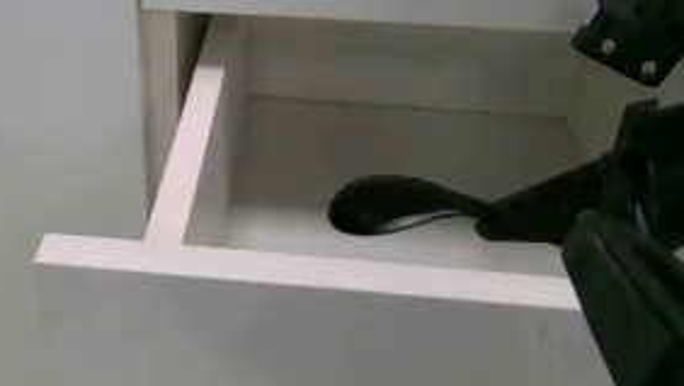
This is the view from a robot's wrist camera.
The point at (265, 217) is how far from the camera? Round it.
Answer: 23 in
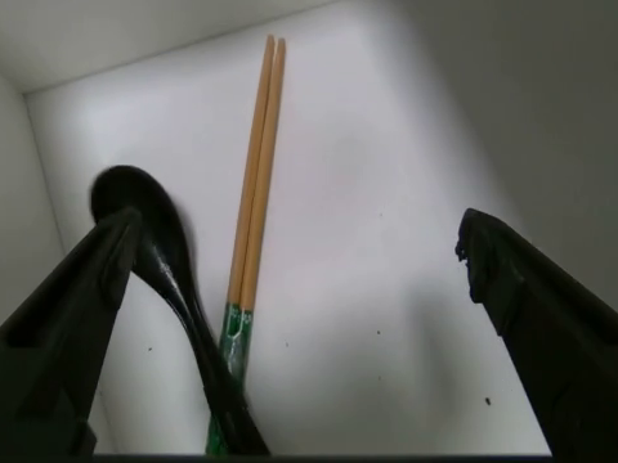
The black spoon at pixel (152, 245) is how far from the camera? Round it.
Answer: 8 in
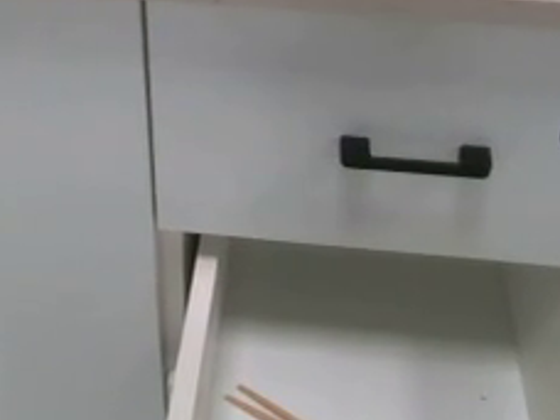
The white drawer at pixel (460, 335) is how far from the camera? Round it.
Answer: 32 in
